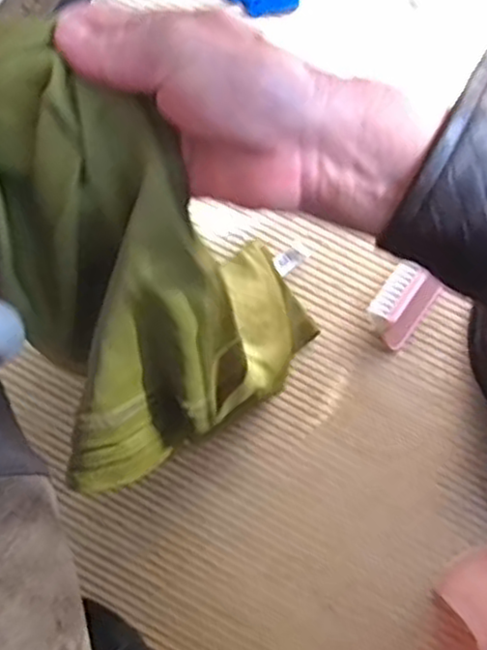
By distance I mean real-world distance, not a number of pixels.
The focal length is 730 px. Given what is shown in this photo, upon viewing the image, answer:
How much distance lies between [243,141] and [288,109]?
1.9 cm

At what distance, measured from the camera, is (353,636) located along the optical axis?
675mm

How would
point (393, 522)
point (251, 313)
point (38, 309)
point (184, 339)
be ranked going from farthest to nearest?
1. point (393, 522)
2. point (251, 313)
3. point (38, 309)
4. point (184, 339)

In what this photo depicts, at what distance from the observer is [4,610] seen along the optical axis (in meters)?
0.23

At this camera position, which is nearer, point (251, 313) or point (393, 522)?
point (251, 313)

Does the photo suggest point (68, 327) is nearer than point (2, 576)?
No

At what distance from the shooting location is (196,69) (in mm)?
250

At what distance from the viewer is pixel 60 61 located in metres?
0.28

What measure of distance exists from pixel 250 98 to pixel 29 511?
0.16 m

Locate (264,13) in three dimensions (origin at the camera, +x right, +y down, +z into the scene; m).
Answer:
(0.022, -0.339, 0.805)

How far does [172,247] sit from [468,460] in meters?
0.49

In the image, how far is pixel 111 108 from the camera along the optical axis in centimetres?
28.5

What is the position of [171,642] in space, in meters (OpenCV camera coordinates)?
(-0.065, 0.288, 0.661)

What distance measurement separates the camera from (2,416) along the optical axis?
0.27 meters

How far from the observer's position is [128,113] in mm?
285

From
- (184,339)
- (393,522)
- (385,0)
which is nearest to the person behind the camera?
(184,339)

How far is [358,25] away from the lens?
823 millimetres

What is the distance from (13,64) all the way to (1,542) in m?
0.18

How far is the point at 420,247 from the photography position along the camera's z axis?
0.27 m

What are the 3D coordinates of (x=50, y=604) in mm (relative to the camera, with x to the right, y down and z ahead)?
(-63, 91, 238)

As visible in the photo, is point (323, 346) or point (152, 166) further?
point (323, 346)

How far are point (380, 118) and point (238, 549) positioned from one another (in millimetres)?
521

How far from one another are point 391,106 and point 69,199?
14.1 cm
